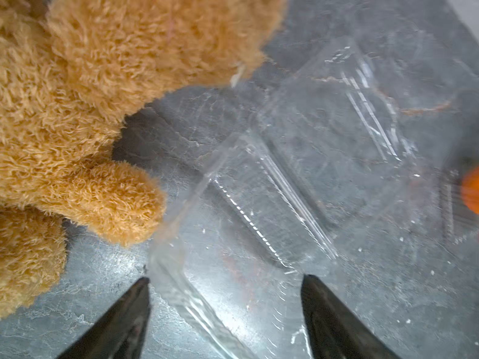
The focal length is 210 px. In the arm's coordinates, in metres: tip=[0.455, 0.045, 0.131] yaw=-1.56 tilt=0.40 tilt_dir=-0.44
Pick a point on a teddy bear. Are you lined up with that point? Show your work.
Teddy bear: at (45, 73)
Spot straight below the gripper: (206, 214)
Offset right in the image ~ -0.086 m
Offset up in the image ~ 0.098 m
Image right, in the arm's axes = (cos(yaw), sin(yaw)) = (cos(-1.56), sin(-1.56)) = (0.011, -1.000)
Image up, in the arm's axes = (-sin(yaw), cos(yaw)) = (1.000, 0.011)
Move = offset right * image right + offset up * image up = -0.086 * (0.011, -1.000) + 0.098 * (1.000, 0.011) = (0.097, 0.087) m
New position = tip + move = (0.455, 0.045) + (0.097, 0.087) = (0.552, 0.132) m
Distance to move = sqrt(0.097**2 + 0.087**2) = 0.130 m
Lined up (within 0.02 m)? 0.130 >= 0.02, so no
